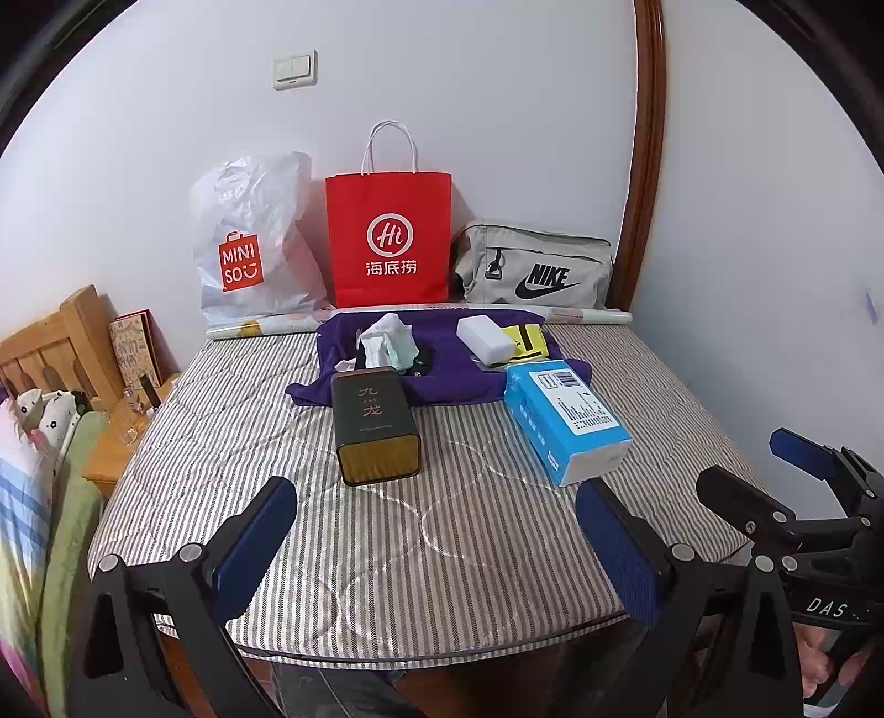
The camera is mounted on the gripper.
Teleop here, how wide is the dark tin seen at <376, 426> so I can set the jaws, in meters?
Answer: About 0.077 m across.
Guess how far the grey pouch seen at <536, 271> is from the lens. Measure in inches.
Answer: Looks like 24.5 in.
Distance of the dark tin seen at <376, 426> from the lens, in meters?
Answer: 0.315 m, roughly.
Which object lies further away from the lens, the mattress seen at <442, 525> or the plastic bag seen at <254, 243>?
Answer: The plastic bag, I'd say.
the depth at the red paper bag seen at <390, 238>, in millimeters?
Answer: 576 mm.
